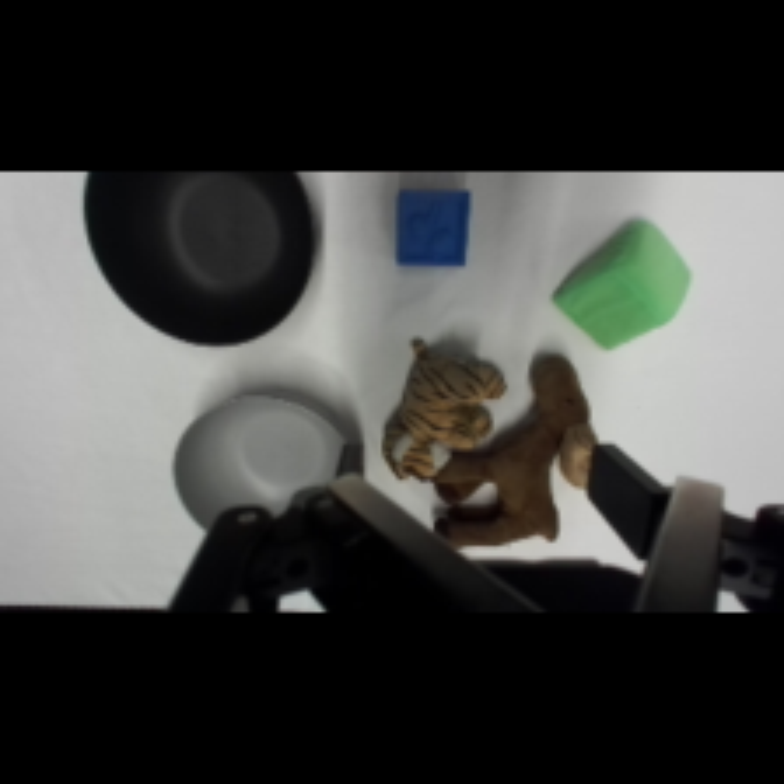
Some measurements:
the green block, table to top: 49mm.
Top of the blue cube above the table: 54mm.
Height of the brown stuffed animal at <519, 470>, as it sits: 64mm.
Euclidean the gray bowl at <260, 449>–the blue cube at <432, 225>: 289mm.
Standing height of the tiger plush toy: 49mm.
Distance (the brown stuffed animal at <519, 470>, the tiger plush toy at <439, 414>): 103mm.
